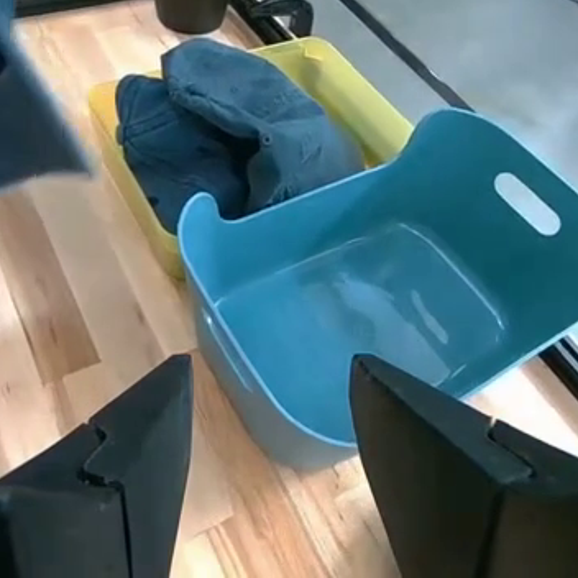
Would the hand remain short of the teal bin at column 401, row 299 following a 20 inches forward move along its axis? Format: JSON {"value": false}
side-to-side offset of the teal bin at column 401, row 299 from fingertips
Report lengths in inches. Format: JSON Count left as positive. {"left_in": -5.2}
